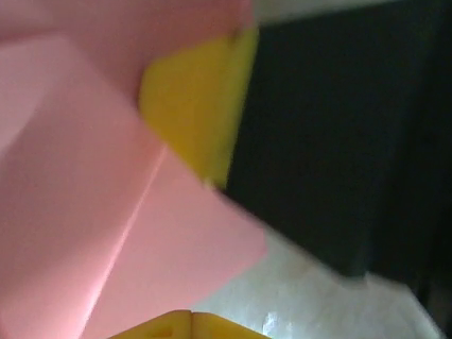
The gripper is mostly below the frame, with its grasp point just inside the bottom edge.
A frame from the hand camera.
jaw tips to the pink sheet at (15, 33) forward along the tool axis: 27 millimeters
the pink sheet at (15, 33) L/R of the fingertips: Left
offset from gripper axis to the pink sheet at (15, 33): Left: 39 millimeters, up: 61 millimeters
